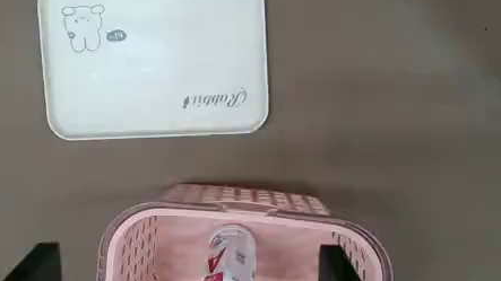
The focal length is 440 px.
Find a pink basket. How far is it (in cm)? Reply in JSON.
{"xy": [152, 255], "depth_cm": 60.3}
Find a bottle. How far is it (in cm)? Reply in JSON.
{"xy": [232, 246], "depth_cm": 53.5}
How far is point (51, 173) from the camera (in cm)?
63.3
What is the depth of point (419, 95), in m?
0.583
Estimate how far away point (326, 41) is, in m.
0.586
